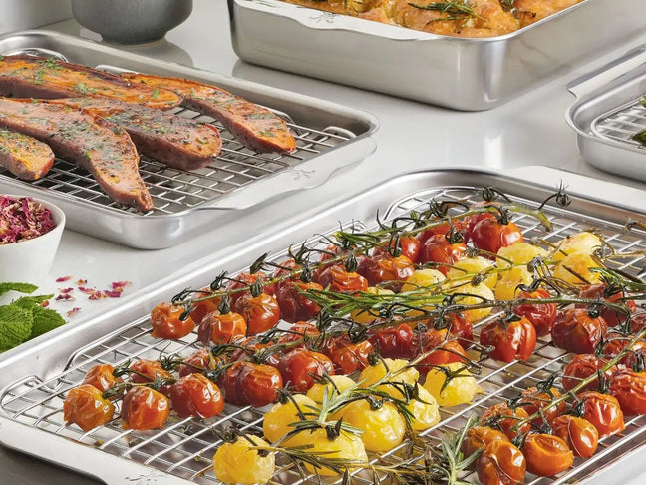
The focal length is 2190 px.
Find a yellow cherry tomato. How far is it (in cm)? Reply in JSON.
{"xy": [329, 450], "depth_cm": 111.7}
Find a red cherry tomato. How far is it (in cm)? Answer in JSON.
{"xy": [251, 384], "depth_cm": 116.8}
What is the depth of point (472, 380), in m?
1.183
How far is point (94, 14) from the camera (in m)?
1.661
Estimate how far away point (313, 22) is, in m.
1.597
